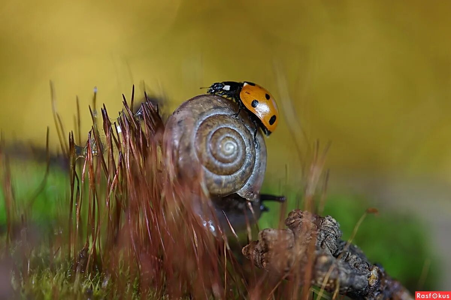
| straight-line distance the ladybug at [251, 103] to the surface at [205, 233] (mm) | 13 |
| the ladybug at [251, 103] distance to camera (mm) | 49 |
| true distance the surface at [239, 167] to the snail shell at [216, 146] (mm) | 3 |
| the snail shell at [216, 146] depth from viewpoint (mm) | 43 |
